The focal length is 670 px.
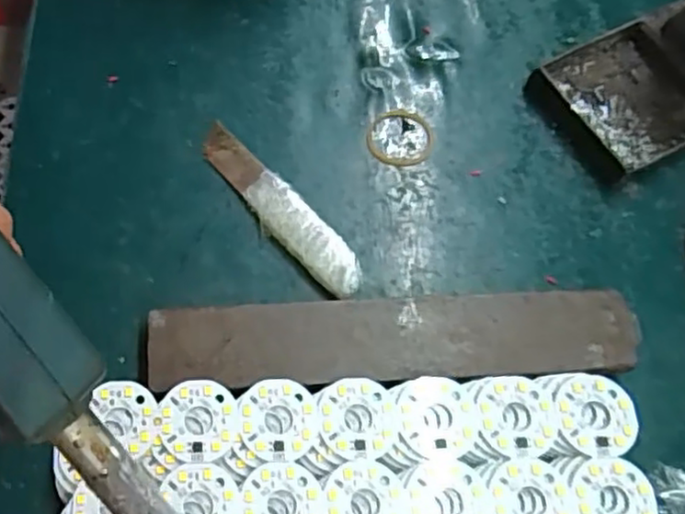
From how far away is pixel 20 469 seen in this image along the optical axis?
25.6 cm

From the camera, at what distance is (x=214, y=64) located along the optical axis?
33.3cm

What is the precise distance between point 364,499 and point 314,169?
15.1cm

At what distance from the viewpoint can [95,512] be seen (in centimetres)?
23.7

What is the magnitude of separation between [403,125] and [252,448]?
0.174 m

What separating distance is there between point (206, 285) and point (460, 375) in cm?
11.3

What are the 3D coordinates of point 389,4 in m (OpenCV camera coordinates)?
(0.023, -0.137, 0.366)

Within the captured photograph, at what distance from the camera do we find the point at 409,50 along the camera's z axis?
1.169 feet

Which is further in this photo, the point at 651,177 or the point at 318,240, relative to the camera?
the point at 651,177

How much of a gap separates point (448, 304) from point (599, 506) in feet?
0.298

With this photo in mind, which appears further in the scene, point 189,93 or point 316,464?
point 189,93

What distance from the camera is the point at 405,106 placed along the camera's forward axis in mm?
345

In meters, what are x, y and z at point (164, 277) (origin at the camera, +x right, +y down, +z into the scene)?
(-0.082, 0.009, 0.293)

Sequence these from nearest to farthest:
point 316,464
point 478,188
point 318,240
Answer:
point 316,464
point 318,240
point 478,188

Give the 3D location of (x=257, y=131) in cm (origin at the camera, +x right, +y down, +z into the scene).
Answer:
(-4.4, -6.2, 32.7)

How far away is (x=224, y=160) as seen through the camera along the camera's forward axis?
1.038 ft

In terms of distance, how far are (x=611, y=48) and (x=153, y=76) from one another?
9.24 inches

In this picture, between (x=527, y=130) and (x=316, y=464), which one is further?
(x=527, y=130)

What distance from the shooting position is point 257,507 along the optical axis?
0.249 meters

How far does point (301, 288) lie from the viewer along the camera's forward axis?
30.0 centimetres

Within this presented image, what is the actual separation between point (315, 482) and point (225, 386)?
0.163 ft

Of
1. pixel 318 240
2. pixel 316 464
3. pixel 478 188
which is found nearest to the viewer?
pixel 316 464

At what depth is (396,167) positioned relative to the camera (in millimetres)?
332
